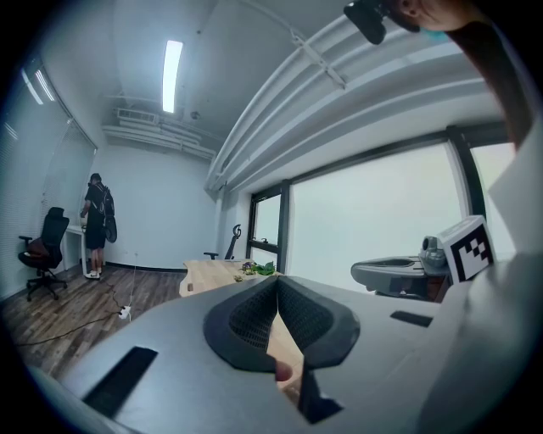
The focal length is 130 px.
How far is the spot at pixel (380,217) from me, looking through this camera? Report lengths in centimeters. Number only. 80.0
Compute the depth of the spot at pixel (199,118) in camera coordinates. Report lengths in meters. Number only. 2.013
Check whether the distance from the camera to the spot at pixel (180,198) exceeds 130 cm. Yes.
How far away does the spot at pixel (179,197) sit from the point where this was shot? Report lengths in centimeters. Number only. 244.8
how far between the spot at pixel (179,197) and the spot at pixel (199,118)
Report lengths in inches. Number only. 69.0
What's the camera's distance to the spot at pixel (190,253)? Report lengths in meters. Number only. 2.486
